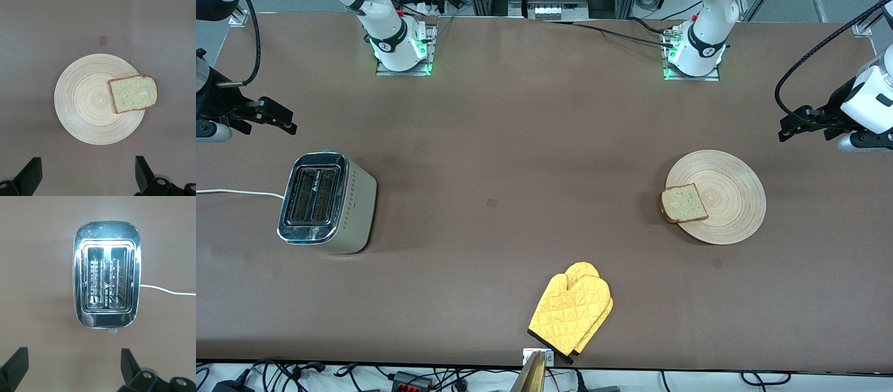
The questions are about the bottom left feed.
How far to the left or right of where the gripper is pointing is the toaster at (106, 274)? (Unit: mm) A rough figure will do. Return JSON. Count right as positive. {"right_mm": 59}
Would the hand remain short of the toaster at (106, 274) following a 100 mm forward move along its axis? Return JSON. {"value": true}
From the gripper's perspective, how far above or below its aim is the toaster at (106, 274)? (Unit: mm) A rough figure will do. Return JSON. Count down as positive. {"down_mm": -83}
